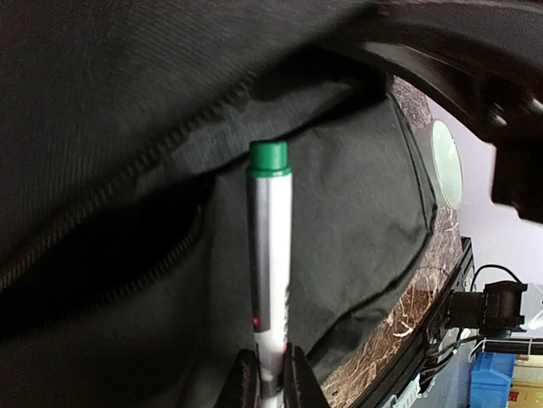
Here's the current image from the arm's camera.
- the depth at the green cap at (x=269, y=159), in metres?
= 0.061
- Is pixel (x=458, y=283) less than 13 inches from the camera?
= no
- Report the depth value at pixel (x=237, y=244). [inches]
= 4.7
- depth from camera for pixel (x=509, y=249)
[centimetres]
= 47.5
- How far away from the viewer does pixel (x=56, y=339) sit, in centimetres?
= 7.2
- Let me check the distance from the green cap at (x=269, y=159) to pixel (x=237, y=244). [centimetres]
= 6.4
